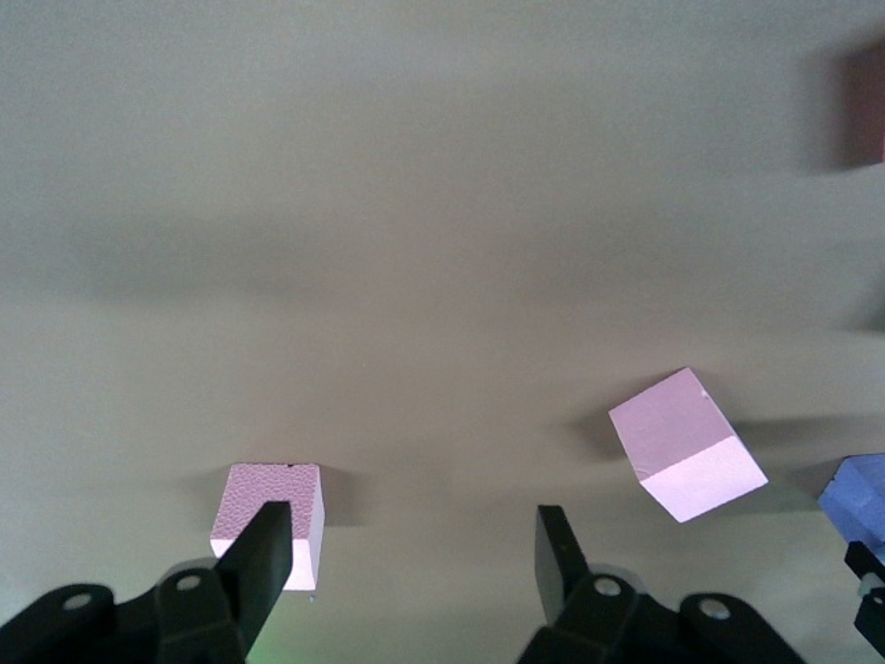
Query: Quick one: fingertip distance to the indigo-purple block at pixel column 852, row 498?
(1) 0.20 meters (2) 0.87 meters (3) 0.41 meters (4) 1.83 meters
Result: 3
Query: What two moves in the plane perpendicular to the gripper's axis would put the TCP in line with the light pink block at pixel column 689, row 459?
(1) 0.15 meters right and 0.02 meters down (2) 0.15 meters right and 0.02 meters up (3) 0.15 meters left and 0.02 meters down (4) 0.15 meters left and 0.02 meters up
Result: 1
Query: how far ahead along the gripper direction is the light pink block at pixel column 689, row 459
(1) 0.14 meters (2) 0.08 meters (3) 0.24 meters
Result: 1
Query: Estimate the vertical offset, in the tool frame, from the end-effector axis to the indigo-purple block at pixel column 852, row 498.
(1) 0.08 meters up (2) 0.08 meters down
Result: 2
